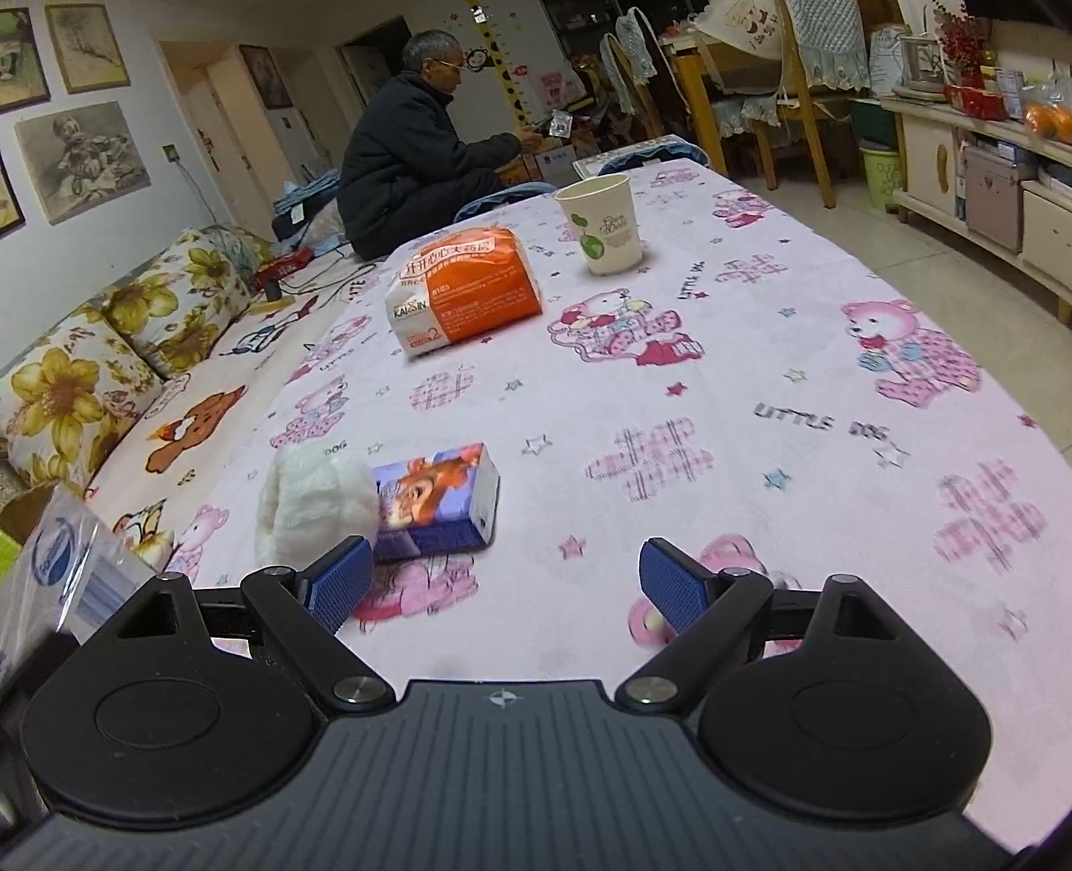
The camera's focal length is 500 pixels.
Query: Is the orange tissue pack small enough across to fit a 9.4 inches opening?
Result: Yes.
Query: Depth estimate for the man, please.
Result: 43.6 inches.
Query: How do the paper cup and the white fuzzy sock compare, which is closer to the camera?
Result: The white fuzzy sock is nearer the lens.
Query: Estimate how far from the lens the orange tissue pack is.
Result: I'd say 12.9 inches.
